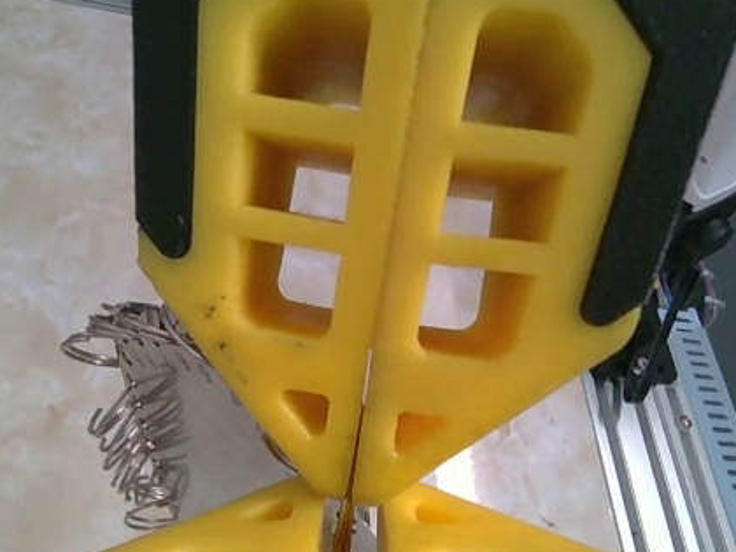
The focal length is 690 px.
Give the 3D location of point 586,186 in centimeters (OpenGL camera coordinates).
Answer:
(2.0, 0.8, -6.4)

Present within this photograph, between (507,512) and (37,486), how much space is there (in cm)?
28.2

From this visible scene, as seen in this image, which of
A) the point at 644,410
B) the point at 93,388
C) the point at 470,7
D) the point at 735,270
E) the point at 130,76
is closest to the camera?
the point at 470,7

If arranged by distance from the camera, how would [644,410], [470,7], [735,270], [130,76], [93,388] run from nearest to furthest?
[470,7]
[93,388]
[644,410]
[130,76]
[735,270]

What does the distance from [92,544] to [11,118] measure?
0.325m

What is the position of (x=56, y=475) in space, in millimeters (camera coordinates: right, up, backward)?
(-174, -112, -383)

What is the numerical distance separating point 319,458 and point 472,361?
2.1cm

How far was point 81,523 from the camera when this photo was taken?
14.68 inches

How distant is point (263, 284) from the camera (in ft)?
0.259

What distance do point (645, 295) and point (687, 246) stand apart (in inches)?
18.37

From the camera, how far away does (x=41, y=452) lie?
1.270 feet

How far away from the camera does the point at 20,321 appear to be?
0.426 m

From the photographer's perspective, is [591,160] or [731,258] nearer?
[591,160]

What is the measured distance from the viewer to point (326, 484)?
8.0 cm

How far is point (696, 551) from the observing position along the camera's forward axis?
46.5 centimetres

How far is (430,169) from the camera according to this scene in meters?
0.065

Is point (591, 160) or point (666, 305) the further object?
point (666, 305)

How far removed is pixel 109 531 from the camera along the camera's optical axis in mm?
375

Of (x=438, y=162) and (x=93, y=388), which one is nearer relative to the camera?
(x=438, y=162)

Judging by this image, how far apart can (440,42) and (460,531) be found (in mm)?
51

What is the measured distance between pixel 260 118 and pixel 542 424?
460mm

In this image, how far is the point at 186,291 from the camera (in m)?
0.072

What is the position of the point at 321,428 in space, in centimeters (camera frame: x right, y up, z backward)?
(-0.5, -1.7, -7.9)
